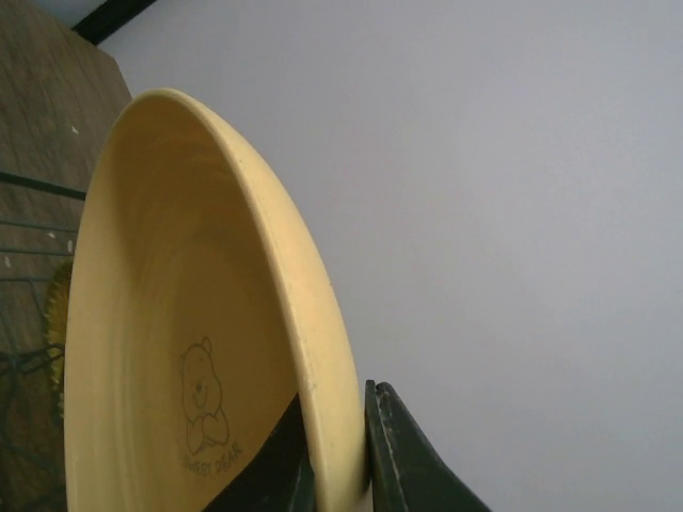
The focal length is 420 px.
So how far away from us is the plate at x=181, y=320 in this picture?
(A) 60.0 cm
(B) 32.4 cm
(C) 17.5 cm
(C)
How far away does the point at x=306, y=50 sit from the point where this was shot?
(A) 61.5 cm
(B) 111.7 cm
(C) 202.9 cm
(A)
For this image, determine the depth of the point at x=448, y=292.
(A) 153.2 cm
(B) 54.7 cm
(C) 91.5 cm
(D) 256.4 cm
(B)
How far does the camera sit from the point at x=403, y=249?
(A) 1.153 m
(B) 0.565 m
(B)
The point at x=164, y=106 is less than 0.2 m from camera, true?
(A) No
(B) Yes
(B)
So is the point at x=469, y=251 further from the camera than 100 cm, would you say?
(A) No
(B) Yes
(A)
